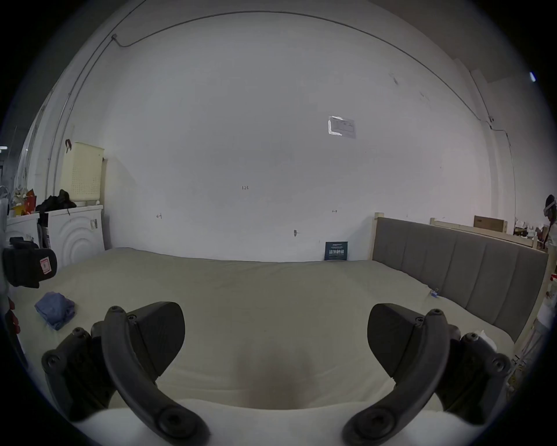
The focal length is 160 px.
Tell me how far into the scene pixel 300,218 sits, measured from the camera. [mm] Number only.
1078
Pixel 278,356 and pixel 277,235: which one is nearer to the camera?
pixel 278,356
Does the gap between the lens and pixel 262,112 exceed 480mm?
yes
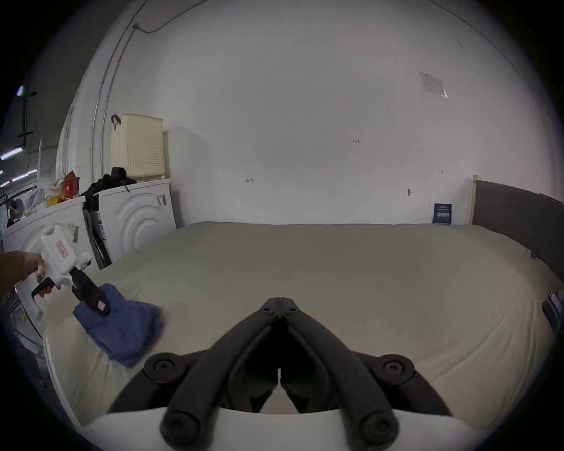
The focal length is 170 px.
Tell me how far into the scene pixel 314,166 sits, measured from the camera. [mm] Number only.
887
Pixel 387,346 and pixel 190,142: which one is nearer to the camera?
pixel 387,346
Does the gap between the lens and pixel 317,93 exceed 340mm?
yes
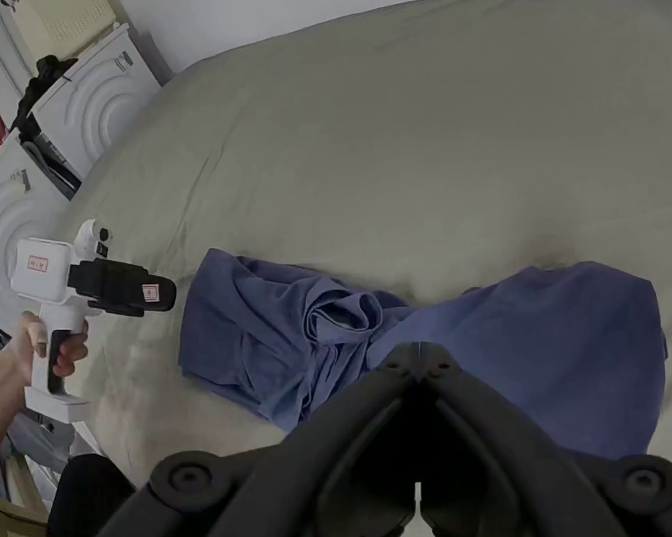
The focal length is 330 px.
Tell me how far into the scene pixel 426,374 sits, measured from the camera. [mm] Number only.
87
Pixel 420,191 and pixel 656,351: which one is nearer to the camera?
pixel 656,351
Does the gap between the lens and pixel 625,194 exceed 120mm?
yes
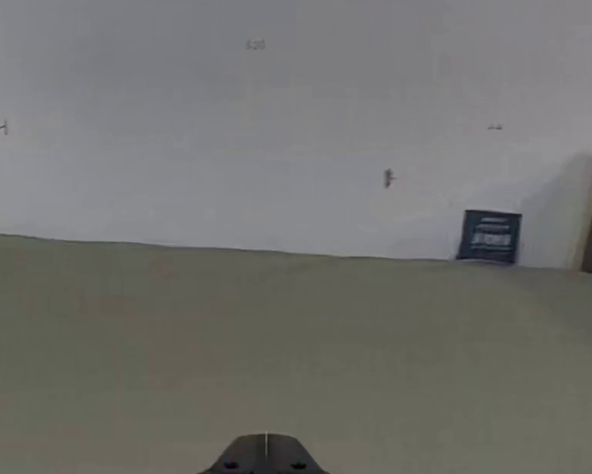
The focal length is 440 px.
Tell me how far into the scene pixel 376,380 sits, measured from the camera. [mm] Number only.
523
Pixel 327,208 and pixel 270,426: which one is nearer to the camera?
pixel 270,426
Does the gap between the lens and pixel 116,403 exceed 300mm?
yes
